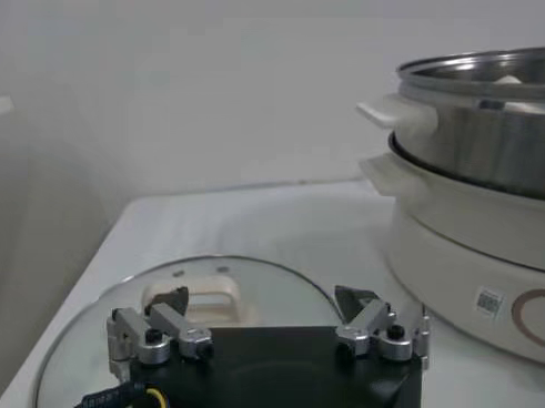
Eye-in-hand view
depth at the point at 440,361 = 31.2 cm
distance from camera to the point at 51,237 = 68.1 cm
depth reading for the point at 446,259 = 32.0 cm
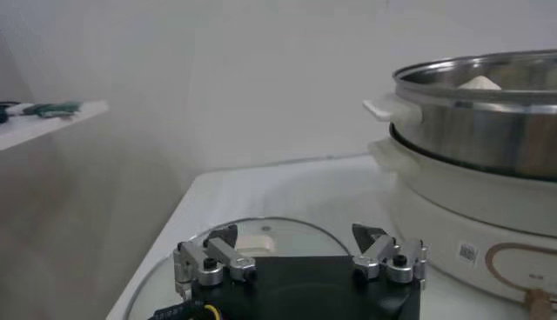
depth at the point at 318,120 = 65.0 cm
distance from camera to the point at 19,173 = 69.3 cm
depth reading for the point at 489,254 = 27.5 cm
